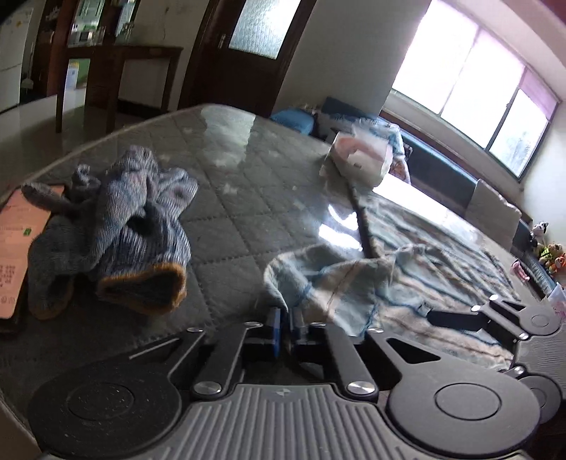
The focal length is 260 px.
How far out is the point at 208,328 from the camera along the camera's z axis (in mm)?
165

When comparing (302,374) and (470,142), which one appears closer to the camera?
(302,374)

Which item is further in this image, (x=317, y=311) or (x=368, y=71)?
(x=368, y=71)

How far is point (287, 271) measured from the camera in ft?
0.668

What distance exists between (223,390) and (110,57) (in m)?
2.361

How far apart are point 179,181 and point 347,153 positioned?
1.055 feet

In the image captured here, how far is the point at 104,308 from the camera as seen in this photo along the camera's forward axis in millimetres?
143

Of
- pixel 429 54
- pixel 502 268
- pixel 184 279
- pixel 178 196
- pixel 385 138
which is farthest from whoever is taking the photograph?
pixel 429 54

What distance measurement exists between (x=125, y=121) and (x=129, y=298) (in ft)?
8.510

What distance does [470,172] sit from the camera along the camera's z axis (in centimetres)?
201.3

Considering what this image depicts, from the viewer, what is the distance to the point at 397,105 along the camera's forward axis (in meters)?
2.127

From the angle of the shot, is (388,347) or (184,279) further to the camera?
(184,279)

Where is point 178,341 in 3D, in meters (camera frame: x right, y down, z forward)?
(-0.038, 0.034, 0.086)

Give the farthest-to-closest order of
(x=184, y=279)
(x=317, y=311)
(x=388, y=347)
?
1. (x=317, y=311)
2. (x=184, y=279)
3. (x=388, y=347)

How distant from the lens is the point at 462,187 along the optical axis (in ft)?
5.689

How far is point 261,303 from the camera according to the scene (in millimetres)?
195

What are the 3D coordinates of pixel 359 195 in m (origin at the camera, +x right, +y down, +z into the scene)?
(0.122, -0.086, 0.410)

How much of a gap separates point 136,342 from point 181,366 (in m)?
0.092

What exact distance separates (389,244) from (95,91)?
3123 mm

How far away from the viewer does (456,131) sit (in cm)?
211.0

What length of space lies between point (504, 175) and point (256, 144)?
3.179 m

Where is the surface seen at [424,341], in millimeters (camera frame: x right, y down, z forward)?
(134, 89, 214)

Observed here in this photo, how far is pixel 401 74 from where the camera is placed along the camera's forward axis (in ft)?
6.753
